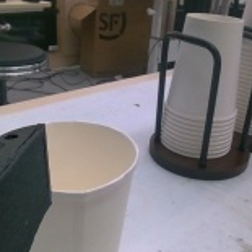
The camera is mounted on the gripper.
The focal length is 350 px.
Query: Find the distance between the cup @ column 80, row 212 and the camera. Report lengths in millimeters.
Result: 161 mm.
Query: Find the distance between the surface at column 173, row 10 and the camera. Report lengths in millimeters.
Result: 2561 mm.
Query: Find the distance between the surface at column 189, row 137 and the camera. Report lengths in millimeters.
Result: 344 mm.
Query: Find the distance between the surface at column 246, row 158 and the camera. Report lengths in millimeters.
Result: 360 mm.
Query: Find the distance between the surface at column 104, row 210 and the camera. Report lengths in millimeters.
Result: 168 mm.
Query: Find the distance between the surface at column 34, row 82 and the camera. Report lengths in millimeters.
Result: 2624 mm.
